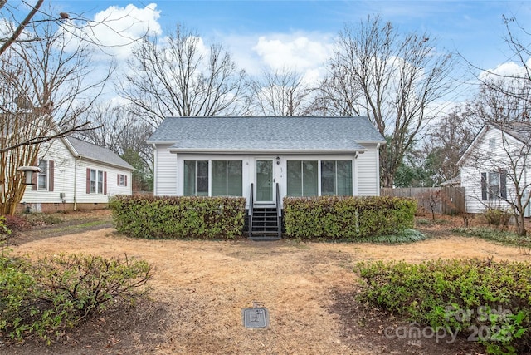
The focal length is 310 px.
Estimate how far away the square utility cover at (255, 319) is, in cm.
358.0
